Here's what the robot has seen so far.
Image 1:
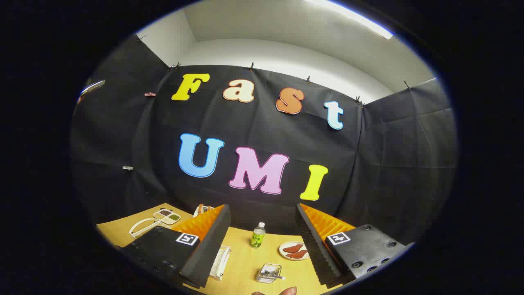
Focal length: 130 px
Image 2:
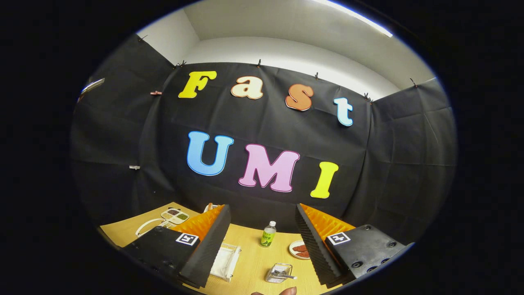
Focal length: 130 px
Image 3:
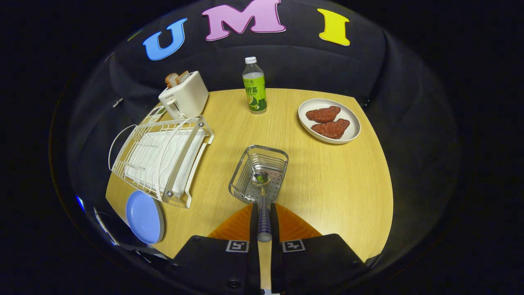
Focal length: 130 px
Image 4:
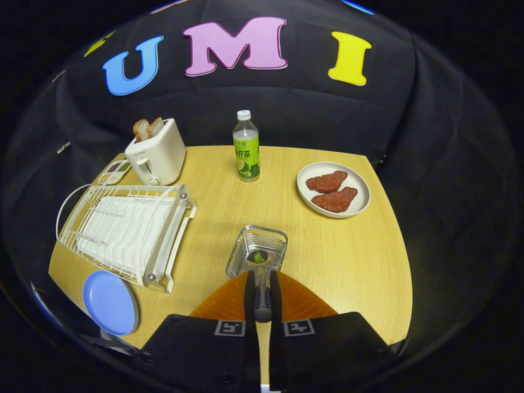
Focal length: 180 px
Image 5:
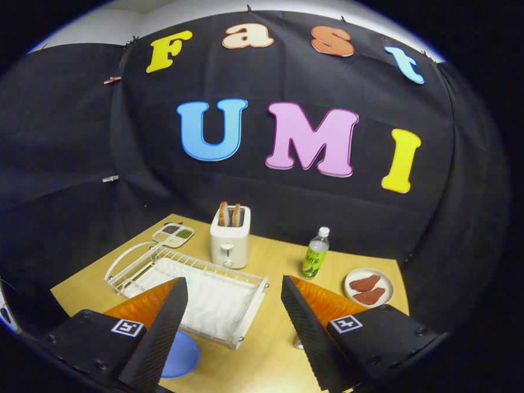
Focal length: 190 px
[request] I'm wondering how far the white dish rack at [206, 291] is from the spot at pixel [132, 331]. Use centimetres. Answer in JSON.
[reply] {"value_cm": 50.0}
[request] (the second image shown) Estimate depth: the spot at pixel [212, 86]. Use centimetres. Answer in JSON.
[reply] {"value_cm": 86.3}
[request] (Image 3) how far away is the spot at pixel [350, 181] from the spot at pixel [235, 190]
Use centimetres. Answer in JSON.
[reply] {"value_cm": 26.1}
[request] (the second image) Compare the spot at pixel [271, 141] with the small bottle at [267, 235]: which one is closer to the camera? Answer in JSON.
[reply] {"value": "small bottle at [267, 235]"}
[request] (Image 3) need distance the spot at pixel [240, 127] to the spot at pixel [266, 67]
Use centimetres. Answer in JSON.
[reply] {"value_cm": 39.6}
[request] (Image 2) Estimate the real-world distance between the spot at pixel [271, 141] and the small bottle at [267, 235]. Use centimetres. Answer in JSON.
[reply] {"value_cm": 62.9}
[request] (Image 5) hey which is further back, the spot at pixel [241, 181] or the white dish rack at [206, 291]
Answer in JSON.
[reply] {"value": "spot at pixel [241, 181]"}
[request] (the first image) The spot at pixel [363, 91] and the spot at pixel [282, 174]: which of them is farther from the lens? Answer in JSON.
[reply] {"value": "spot at pixel [363, 91]"}
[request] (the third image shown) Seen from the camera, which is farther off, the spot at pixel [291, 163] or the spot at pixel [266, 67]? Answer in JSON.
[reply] {"value": "spot at pixel [266, 67]"}
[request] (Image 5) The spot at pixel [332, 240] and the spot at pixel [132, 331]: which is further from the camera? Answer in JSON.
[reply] {"value": "spot at pixel [332, 240]"}
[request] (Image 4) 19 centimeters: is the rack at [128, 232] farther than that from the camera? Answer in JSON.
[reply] {"value": true}
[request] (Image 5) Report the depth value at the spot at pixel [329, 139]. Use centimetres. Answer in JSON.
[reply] {"value_cm": 68.9}
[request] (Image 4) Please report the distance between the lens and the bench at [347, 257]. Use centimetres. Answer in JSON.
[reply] {"value_cm": 32.7}
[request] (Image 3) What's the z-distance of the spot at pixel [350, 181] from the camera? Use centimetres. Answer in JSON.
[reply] {"value_cm": 27.0}
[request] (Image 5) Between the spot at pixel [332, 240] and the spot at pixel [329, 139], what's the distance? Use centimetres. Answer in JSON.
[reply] {"value_cm": 51.1}
